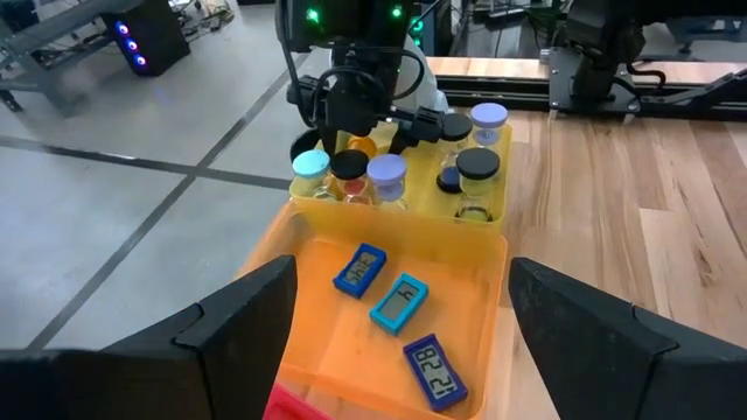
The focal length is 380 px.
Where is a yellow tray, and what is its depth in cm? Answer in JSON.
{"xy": [428, 202], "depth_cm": 51.3}
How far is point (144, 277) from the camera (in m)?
1.603
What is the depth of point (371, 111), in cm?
38.3
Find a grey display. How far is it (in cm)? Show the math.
Position in the image: (405, 292)
Endpoints: (385, 317), (411, 285)
Span in pixels = sqrt((411 - 385)^2 + (317 - 285)^2) = 41 px
True span: about 4.4 cm
Distance = focal length * true span / span in pixels = 380 * 4.4 / 41 = 40.8 cm
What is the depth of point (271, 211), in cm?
177.7
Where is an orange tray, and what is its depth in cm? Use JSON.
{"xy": [343, 357], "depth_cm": 37.8}
